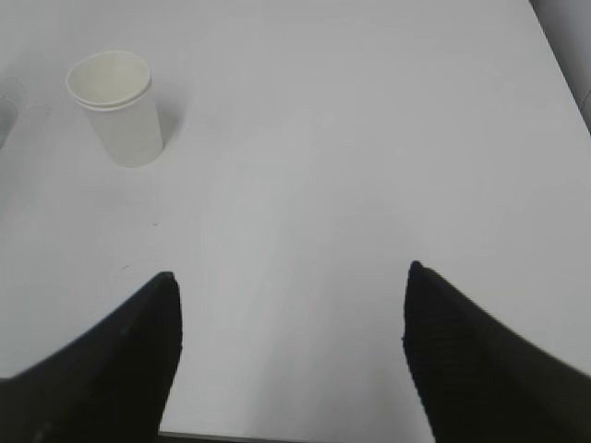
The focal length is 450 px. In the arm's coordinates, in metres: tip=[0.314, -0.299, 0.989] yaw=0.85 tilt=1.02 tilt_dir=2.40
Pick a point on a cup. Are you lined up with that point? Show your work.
Cup: pixel (115, 105)
Spot straight below the gripper: (280, 429)
Offset right in the picture ≈ -0.138 m
Offset up in the picture ≈ 0.238 m
Picture right, in the arm's axes = (cos(yaw), sin(yaw)) = (cos(0.85), sin(0.85)) = (0.660, 0.751)
Picture up, in the arm's axes = (-sin(yaw), cos(yaw)) = (-0.751, 0.660)
Move = offset right × picture right + offset up × picture up = -0.138 × (0.660, 0.751) + 0.238 × (-0.751, 0.660) = (-0.270, 0.053) m
Target = tip + move = (0.314, -0.299) + (-0.270, 0.053) = (0.044, -0.246) m
Length of the move = √((-0.270)² + 0.053²) = 0.275 m
Lined up (within 0.02 m)? 0.275 ≥ 0.02, so no
